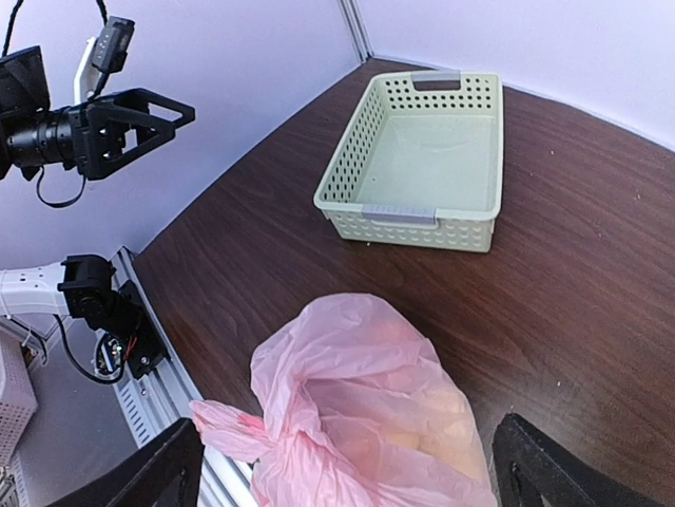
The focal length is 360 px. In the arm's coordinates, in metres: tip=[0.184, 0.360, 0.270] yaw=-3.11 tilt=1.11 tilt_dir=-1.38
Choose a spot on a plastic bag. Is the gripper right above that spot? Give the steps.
Plastic bag: at (366, 425)
Going straight down, the gripper lands at: (415, 467)
Error right in the picture ≈ -0.034 m
Error up in the picture ≈ 0.034 m
Picture right, in the arm's axes = (cos(yaw), sin(yaw)) = (cos(-3.11), sin(-3.11)) = (-1.000, -0.032)
Picture up, in the arm's axes = (-sin(yaw), cos(yaw)) = (0.032, -1.000)
Move = error right · picture right + error up · picture up = -0.034 · (-1.000, -0.032) + 0.034 · (0.032, -1.000) = (0.035, -0.033) m
Target = tip + move = (0.184, 0.360) + (0.035, -0.033) = (0.219, 0.327) m
Length of the move = √(0.035² + (-0.033)²) = 0.048 m
Lined up (within 0.02 m)? 0.048 ≥ 0.02, so no
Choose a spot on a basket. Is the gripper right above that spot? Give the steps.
Basket: at (413, 174)
Going straight down, the gripper lands at: (415, 467)
Error right in the picture ≈ 0.029 m
Error up in the picture ≈ 0.379 m
Picture right, in the arm's axes = (cos(yaw), sin(yaw)) = (cos(-3.11), sin(-3.11)) = (-1.000, -0.032)
Picture up, in the arm's axes = (-sin(yaw), cos(yaw)) = (0.032, -1.000)
Move = error right · picture right + error up · picture up = 0.029 · (-1.000, -0.032) + 0.379 · (0.032, -1.000) = (-0.017, -0.380) m
Target = tip + move = (0.184, 0.360) + (-0.017, -0.380) = (0.167, -0.020) m
Length of the move = √((-0.017)² + (-0.380)²) = 0.380 m
Lined up (within 0.02 m)? 0.380 ≥ 0.02, so no
